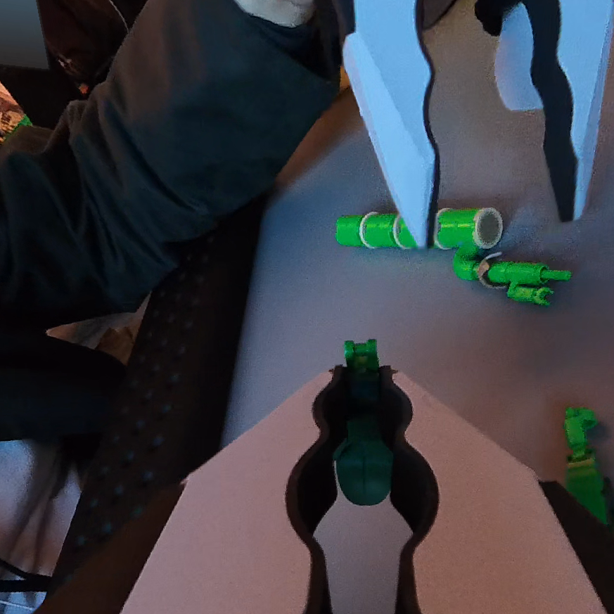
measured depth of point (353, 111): 45.4 centimeters.
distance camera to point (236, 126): 35.5 centimeters.
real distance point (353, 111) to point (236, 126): 13.0 centimeters.
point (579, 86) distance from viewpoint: 18.8 centimeters.
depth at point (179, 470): 27.1 centimeters.
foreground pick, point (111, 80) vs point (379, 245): Point (379, 245).
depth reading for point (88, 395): 42.0 centimeters.
